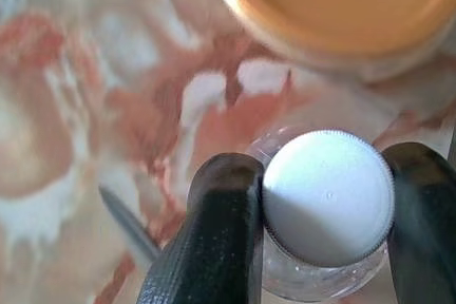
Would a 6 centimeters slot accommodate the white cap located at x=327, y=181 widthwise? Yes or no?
Yes

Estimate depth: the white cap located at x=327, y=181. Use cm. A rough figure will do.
8 centimeters

